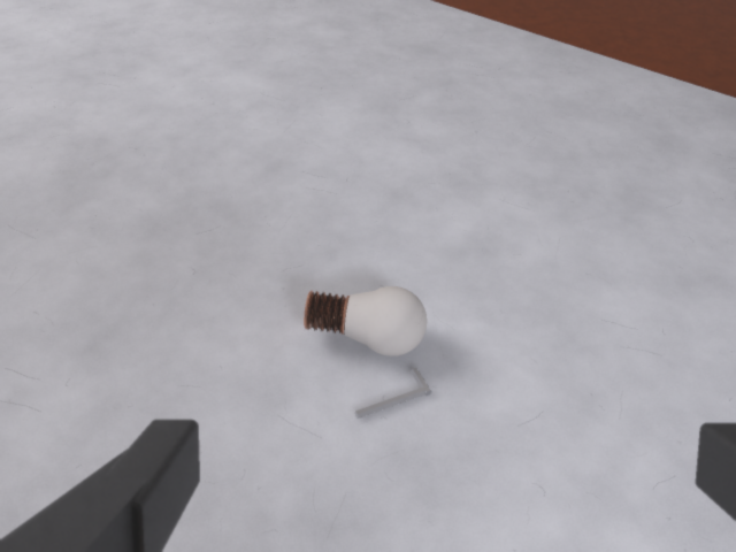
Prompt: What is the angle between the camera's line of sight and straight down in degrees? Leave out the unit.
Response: 46

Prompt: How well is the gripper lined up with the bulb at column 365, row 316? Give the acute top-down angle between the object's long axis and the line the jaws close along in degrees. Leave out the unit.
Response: 8

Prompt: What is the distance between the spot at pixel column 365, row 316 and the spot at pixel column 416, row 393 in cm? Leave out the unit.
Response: 6

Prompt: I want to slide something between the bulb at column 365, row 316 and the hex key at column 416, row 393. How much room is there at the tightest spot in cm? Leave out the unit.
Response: 1

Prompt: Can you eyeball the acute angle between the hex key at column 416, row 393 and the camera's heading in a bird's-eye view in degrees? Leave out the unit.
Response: 63

